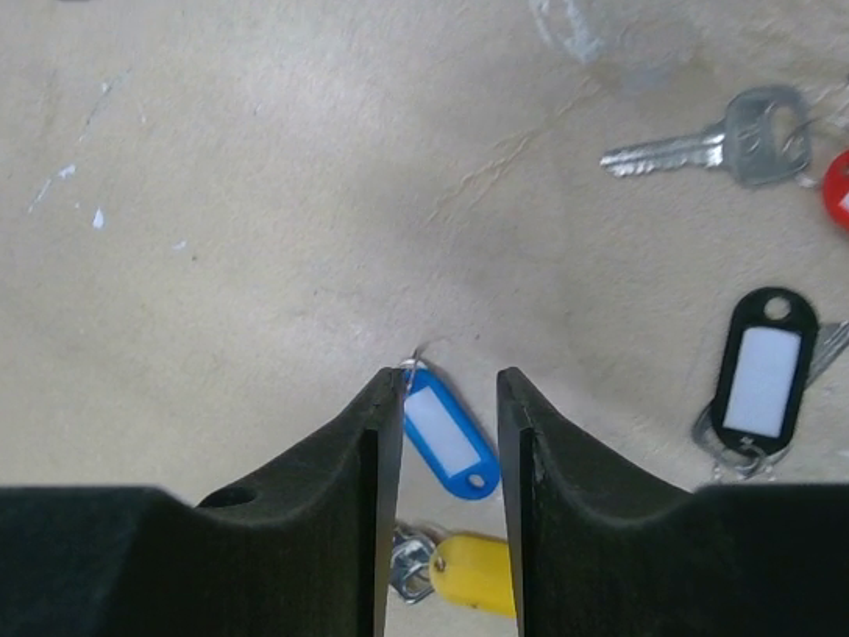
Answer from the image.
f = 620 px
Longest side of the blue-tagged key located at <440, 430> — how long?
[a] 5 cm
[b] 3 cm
[a] 5 cm
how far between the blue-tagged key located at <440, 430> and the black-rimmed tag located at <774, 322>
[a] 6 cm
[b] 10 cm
[b] 10 cm
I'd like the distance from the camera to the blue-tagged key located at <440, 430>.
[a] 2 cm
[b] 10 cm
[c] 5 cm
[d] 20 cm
[d] 20 cm
